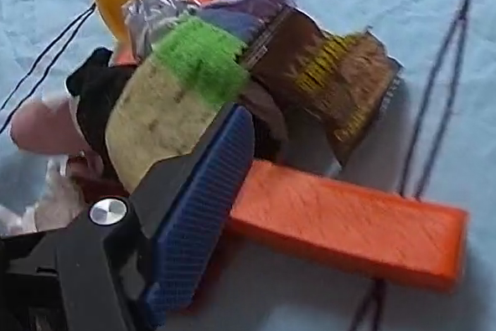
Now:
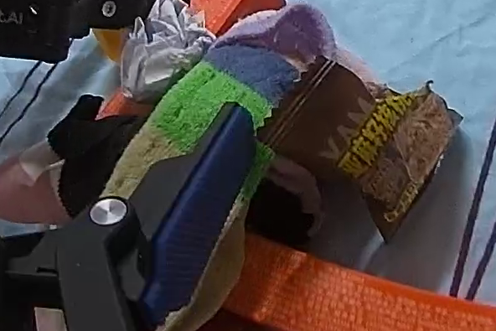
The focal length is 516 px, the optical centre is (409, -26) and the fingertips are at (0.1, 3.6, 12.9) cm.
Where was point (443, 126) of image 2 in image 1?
[383, 65]
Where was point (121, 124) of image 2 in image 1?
[127, 67]
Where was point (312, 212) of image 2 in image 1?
[280, 138]
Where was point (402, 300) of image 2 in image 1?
[349, 196]
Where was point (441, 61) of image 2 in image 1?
[388, 28]
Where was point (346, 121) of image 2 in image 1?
[303, 52]
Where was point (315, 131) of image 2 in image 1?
[278, 59]
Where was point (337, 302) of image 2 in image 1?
[296, 198]
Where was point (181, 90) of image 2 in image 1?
[175, 36]
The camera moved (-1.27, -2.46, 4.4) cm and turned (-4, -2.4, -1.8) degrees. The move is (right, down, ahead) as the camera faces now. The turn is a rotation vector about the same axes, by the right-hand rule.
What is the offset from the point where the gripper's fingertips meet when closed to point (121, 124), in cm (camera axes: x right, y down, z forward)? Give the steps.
Same point in image 1: (127, 67)
Lens distortion: too large to triangulate
Estimated depth ≈ 12.1 cm
Right of the camera ≈ -7.9 cm
Down from the camera ≈ 4.1 cm
From the fingertips = (right, down, depth) - fingertips = (-7.9, 4.1, 12.1) - (0.1, 3.6, 12.9) = (-8.0, 0.5, -0.8) cm
Is that point where the fingertips would close? no
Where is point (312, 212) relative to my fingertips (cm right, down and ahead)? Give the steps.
Same point in image 1: (280, 138)
Lens distortion: too large to triangulate
Estimated depth ≈ 13.3 cm
Right of the camera ≈ -2.7 cm
Down from the camera ≈ 6.7 cm
From the fingertips = (right, down, depth) - fingertips = (-2.7, 6.7, 13.3) - (0.1, 3.6, 12.9) = (-2.8, 3.1, 0.4) cm
Is that point where the fingertips would close? no
